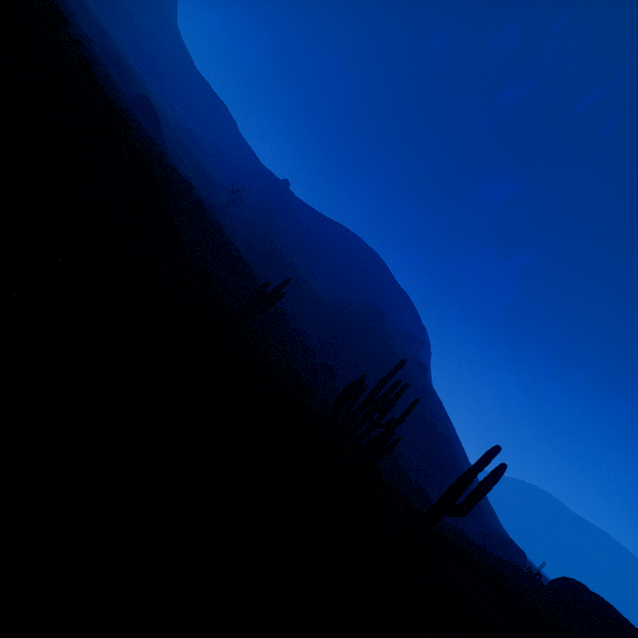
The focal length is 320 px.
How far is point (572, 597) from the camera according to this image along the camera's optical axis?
1500 centimetres

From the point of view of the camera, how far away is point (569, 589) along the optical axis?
15.4 metres

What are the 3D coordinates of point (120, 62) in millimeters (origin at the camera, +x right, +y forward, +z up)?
(-29243, 46906, 37745)

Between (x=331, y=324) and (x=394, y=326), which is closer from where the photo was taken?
(x=331, y=324)

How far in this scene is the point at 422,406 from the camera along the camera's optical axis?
55125 mm

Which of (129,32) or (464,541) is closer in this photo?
(464,541)

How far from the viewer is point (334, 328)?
55.8 meters

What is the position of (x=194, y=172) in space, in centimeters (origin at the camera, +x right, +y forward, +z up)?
(-2392, 6147, 2814)

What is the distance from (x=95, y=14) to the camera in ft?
185

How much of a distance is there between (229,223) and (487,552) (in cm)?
5793

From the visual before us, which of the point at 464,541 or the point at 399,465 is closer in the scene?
the point at 464,541

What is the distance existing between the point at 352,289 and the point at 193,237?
59.3m

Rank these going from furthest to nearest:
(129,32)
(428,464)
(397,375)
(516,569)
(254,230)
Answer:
1. (129,32)
2. (254,230)
3. (397,375)
4. (428,464)
5. (516,569)

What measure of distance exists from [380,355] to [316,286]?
67.0 feet

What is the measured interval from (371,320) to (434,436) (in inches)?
961

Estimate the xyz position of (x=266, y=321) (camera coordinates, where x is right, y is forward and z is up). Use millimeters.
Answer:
(-4655, 28375, -222)

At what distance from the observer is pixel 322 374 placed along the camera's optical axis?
3259 centimetres

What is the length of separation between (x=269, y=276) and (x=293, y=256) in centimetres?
1758

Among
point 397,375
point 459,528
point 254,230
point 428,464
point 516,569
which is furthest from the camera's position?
point 254,230

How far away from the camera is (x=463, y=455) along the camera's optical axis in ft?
215

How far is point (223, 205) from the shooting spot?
2250 inches

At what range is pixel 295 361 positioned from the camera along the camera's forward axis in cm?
2900

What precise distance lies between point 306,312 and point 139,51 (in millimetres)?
78535
